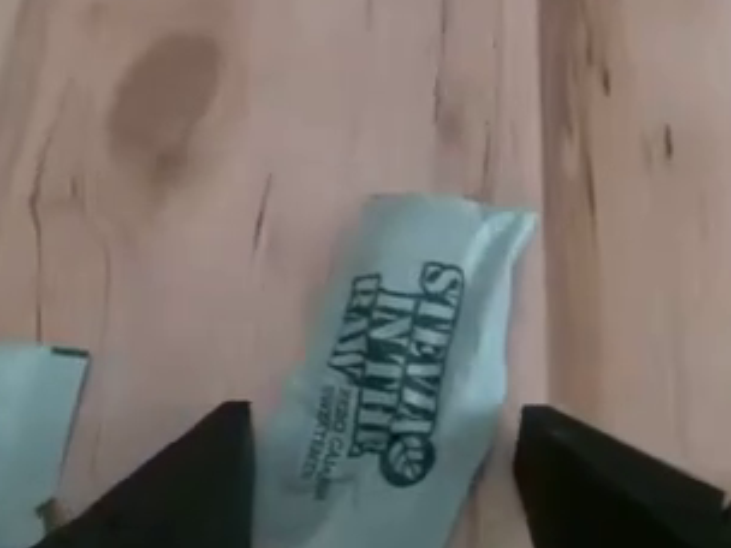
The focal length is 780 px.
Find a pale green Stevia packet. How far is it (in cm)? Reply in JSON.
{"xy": [383, 426], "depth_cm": 11.5}
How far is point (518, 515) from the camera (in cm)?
11.3
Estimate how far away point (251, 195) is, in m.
0.135
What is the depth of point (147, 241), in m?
0.132
